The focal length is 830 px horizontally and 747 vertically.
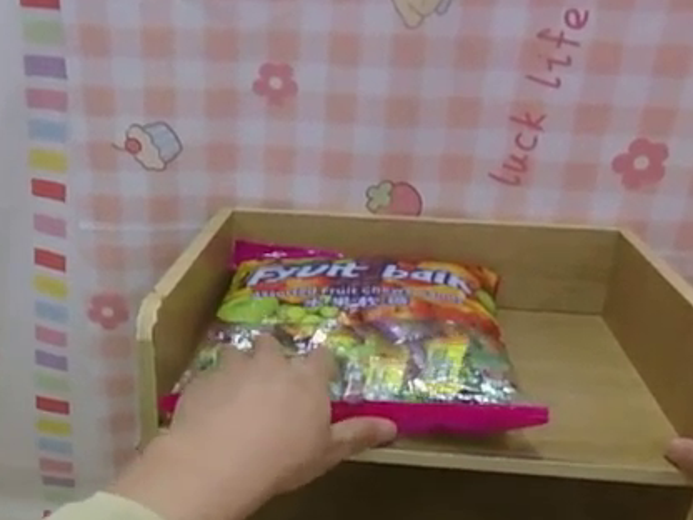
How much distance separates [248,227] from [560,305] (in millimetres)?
258

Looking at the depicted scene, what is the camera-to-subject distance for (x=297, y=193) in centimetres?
68.7

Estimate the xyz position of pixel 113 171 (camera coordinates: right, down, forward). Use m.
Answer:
(-0.188, -0.079, 0.673)

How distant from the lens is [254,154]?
68.0 centimetres

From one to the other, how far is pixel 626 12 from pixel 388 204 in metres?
0.22

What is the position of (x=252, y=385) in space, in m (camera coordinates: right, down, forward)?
(-0.046, 0.068, 0.398)

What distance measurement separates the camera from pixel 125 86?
2.135 ft

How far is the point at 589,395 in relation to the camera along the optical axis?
1.757 feet

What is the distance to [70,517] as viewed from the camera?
0.31 meters

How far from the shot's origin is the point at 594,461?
0.47 m

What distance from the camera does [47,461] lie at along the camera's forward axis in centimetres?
79.2

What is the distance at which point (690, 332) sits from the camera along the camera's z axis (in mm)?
499

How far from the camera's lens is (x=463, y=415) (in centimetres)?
45.9

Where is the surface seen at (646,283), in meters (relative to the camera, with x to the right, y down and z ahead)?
(0.205, 0.020, 0.592)
